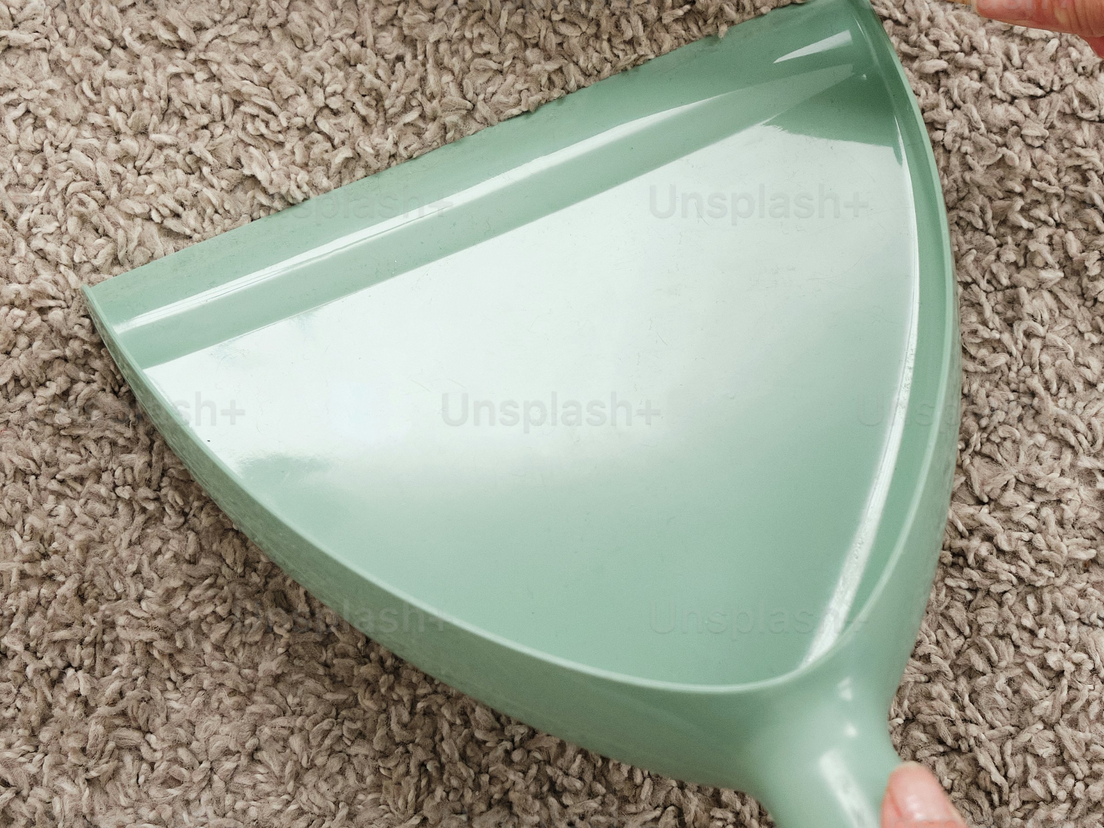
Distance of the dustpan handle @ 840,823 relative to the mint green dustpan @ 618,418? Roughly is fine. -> The Euclidean distance from the mint green dustpan @ 618,418 to the dustpan handle @ 840,823 measures 5 inches.
